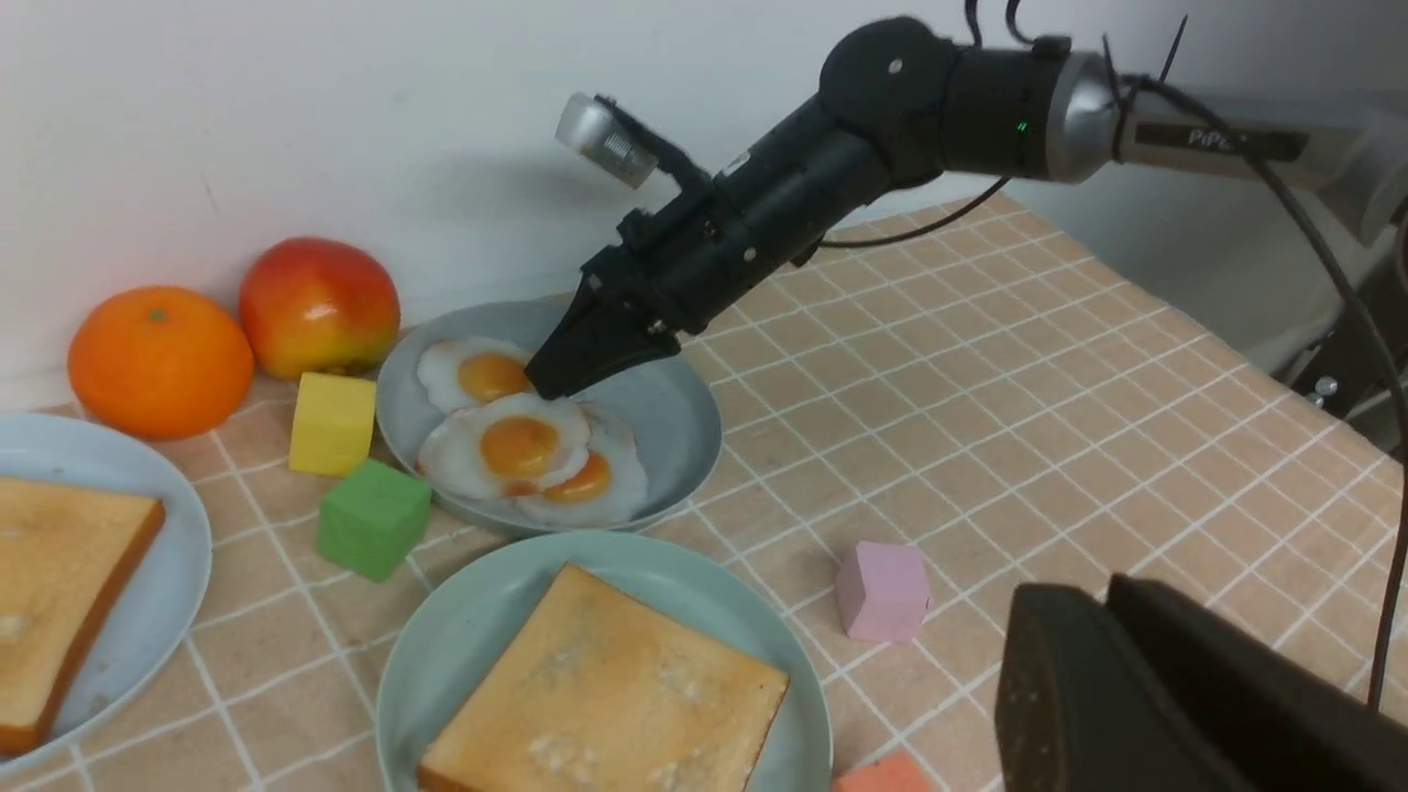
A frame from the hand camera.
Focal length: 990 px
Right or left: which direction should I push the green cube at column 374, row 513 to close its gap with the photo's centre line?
right
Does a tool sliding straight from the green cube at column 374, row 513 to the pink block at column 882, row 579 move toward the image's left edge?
no
